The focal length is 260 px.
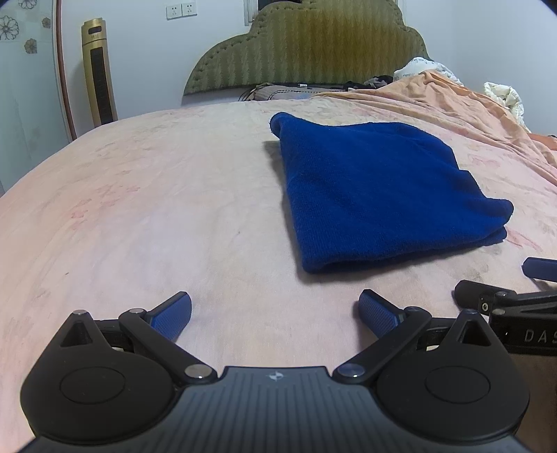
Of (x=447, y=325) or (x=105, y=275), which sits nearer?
(x=447, y=325)

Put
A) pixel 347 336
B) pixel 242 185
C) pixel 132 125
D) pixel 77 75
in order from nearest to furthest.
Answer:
1. pixel 347 336
2. pixel 242 185
3. pixel 132 125
4. pixel 77 75

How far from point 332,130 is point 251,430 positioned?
0.303 metres

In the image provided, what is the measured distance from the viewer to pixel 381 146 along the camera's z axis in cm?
26.1

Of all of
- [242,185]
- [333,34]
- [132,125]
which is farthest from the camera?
[333,34]

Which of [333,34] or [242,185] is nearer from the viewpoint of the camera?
[242,185]

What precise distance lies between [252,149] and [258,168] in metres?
0.068

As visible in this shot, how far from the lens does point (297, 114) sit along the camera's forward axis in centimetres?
52.1

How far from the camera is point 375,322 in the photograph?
0.115m

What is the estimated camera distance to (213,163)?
31.6 cm

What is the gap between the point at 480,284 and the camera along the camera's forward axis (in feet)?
0.396

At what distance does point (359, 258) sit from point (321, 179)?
0.266ft

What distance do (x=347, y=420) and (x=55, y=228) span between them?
304 mm

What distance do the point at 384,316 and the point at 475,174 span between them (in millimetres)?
337

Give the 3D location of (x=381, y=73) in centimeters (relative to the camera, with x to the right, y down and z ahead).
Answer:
(76.4, -111.1, 149.0)

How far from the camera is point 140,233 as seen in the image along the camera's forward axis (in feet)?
0.666

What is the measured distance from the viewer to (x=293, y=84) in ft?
4.570

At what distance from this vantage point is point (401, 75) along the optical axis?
0.769 meters

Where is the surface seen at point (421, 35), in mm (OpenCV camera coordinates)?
(1164, -1531, 1353)

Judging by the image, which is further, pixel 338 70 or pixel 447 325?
pixel 338 70

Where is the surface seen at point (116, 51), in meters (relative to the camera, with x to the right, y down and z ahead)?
(-0.875, -0.991, 0.982)

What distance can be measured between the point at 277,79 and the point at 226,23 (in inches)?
18.51

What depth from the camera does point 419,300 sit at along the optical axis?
5.60 inches
